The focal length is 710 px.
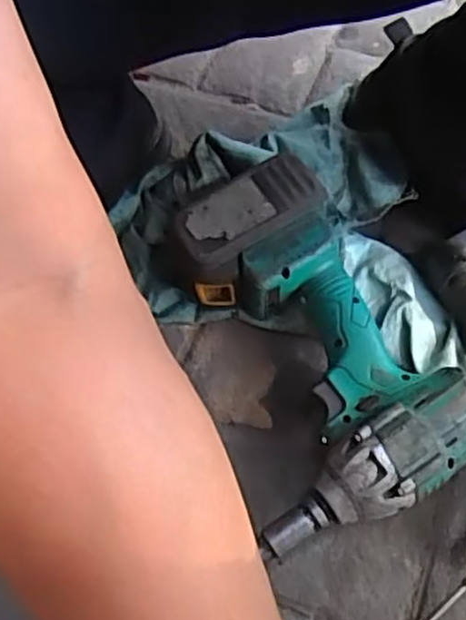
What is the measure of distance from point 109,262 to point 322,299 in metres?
0.265

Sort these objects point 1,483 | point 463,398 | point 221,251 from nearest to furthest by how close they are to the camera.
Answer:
point 1,483 < point 463,398 < point 221,251

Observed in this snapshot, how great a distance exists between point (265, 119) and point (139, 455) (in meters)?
0.476

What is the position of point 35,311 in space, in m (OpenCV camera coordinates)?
(-0.063, 0.001, 0.228)

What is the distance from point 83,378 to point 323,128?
408 millimetres

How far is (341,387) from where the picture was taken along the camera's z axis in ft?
1.533

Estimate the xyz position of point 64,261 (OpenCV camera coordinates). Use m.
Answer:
(-0.055, -0.016, 0.234)

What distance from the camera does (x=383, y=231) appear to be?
1.899ft

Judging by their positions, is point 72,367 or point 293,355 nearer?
point 72,367

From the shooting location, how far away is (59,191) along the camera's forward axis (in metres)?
0.232

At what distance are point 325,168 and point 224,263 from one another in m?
0.127

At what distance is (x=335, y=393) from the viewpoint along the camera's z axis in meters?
0.468

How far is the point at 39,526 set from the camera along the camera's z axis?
218mm

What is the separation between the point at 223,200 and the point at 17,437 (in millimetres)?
313

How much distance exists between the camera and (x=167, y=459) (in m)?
0.234

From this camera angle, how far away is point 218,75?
26.48 inches

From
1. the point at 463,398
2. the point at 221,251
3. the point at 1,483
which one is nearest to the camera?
the point at 1,483

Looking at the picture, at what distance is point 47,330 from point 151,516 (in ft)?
0.223

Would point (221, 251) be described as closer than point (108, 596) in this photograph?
No

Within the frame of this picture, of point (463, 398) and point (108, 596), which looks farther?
point (463, 398)

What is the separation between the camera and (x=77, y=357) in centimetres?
22.9

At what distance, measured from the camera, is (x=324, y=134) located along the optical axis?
574 millimetres

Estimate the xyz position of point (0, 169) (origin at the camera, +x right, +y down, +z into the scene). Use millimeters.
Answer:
(-67, -41, 206)
